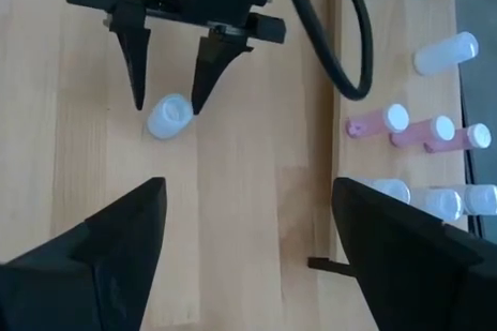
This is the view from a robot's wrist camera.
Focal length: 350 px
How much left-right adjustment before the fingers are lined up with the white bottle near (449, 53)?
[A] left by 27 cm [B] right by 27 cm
B
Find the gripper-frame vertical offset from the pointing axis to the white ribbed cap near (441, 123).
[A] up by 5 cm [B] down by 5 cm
B
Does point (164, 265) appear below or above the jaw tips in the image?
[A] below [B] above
A
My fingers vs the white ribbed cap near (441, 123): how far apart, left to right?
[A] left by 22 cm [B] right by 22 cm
B
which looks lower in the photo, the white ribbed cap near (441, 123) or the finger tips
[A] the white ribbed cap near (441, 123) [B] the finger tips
B
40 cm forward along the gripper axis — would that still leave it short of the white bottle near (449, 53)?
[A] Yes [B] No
B
